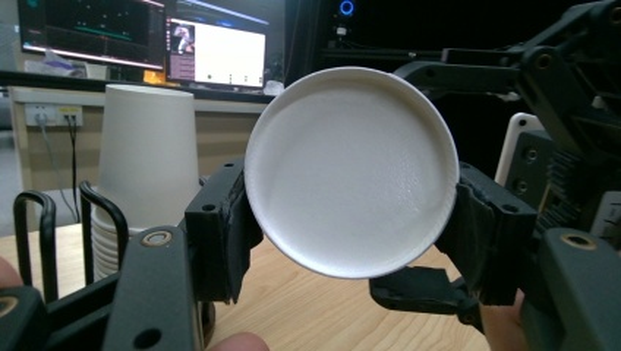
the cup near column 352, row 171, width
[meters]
Probably around 0.057 m.

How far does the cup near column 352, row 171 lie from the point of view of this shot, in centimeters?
Roughly 8.9 cm.

